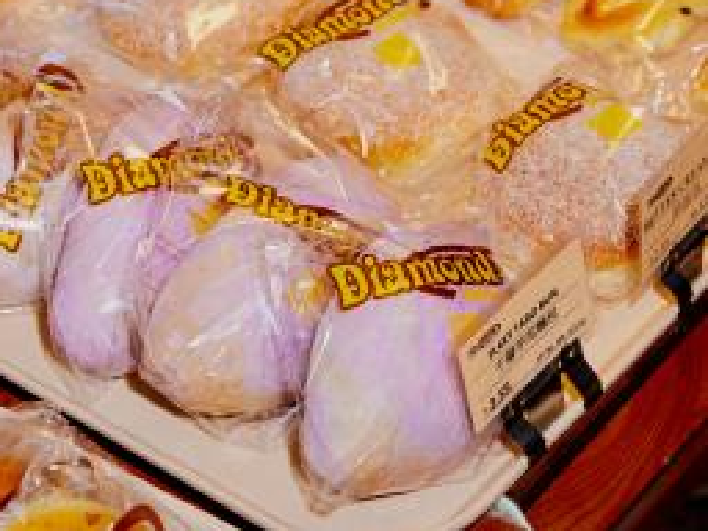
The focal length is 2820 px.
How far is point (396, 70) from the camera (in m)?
1.201
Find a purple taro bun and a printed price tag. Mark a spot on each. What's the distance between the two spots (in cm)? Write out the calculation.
Purple taro bun: at (120, 244), depth ≈ 109.7 cm
Printed price tag: at (526, 336), depth ≈ 105.6 cm
Gap in the image plane ≈ 15.6 cm
Depth gap = 109.7 - 105.6 = 4.1 cm
Distance = sqrt(gap in the image plane^2 + depth gap^2) = sqrt(15.6^2 + 4.1^2) = 16.1 cm
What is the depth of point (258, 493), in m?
1.070
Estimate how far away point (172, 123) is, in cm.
114.7
